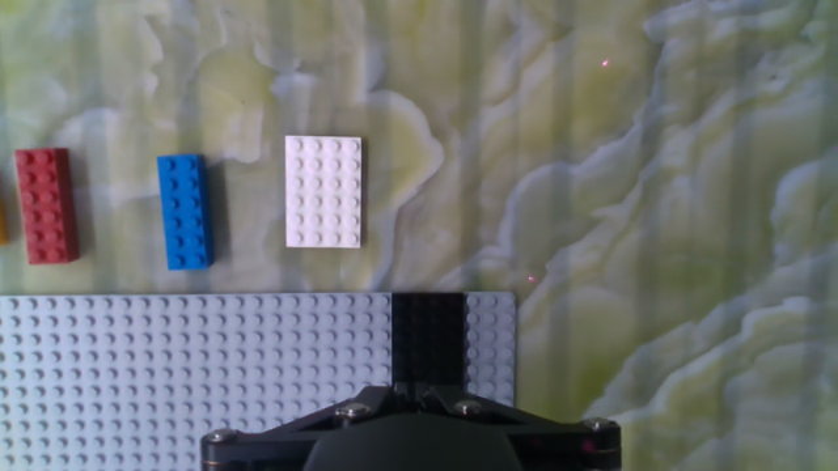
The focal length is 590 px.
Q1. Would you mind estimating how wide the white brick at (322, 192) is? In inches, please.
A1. 1.3 in

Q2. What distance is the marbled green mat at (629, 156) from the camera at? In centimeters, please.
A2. 26.0 cm

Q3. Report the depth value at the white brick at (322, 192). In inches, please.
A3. 10.0 in

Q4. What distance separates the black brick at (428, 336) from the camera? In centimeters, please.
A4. 26.3 cm

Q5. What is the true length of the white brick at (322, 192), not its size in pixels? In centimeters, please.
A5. 4.7 cm

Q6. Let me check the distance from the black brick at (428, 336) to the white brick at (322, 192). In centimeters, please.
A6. 7.9 cm

